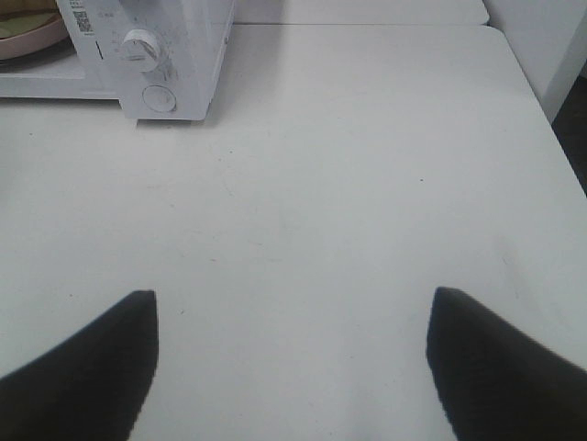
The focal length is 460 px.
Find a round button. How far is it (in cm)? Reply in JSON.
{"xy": [158, 96], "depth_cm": 50.0}
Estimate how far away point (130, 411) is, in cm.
10.1
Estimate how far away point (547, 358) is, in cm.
8.4
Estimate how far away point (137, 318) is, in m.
0.103
